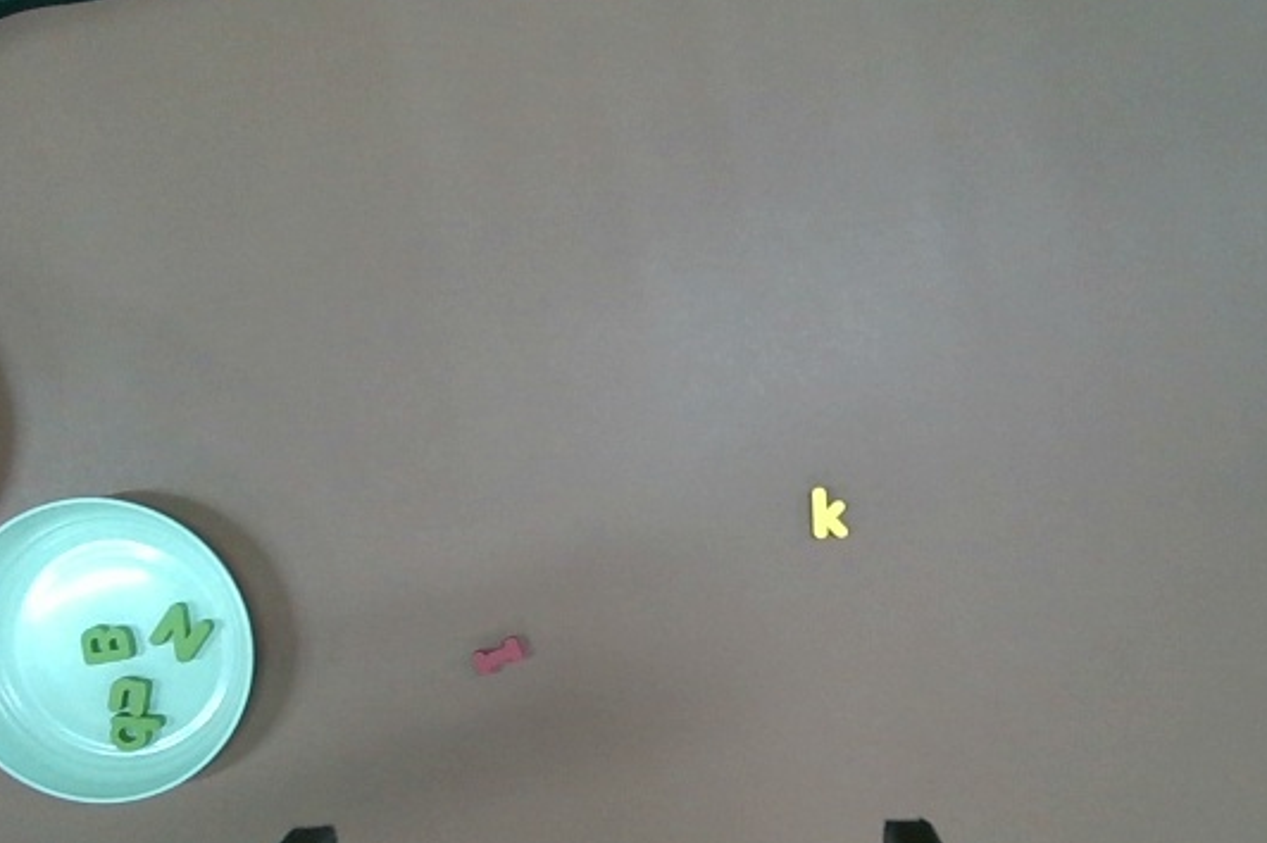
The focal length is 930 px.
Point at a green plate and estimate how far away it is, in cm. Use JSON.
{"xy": [94, 639], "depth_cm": 59.8}
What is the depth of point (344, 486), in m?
0.602
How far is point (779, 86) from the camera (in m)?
0.587
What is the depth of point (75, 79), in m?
0.581
